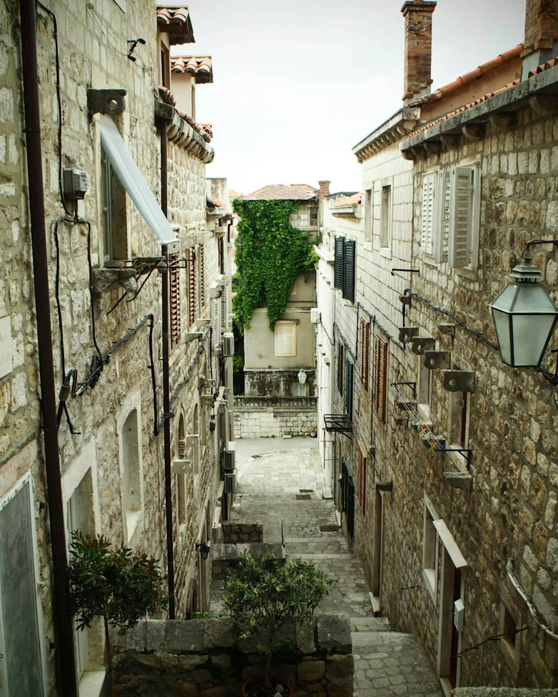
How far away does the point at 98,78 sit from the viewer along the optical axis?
19.7 ft

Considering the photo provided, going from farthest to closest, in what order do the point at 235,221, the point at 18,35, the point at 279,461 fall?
the point at 235,221 → the point at 279,461 → the point at 18,35

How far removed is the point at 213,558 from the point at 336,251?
953 centimetres

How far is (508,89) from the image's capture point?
5.45 m

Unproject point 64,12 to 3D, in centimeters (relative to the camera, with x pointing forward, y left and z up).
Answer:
(509, 162, 253)

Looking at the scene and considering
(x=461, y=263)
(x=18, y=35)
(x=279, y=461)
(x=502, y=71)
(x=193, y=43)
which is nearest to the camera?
(x=18, y=35)

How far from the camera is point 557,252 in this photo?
5.03 meters

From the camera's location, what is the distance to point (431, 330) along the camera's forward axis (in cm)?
930

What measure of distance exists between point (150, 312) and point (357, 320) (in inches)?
362

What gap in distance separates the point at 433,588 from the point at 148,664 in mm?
4233

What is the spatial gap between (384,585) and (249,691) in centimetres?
705

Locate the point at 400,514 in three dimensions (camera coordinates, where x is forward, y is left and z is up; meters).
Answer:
(11.38, -2.05, -2.79)

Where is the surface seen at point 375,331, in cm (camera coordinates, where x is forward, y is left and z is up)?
(1423, -203, 35)

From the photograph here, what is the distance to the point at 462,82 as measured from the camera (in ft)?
30.7

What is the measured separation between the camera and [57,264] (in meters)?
4.77

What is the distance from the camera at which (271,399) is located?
109ft

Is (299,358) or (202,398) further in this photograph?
(299,358)

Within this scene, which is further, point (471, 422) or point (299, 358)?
point (299, 358)

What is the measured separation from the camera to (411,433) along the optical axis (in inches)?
411

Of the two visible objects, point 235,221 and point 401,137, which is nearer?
point 401,137

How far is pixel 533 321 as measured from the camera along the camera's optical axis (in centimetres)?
452

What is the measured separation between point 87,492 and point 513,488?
3721 mm

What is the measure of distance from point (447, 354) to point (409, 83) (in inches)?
208
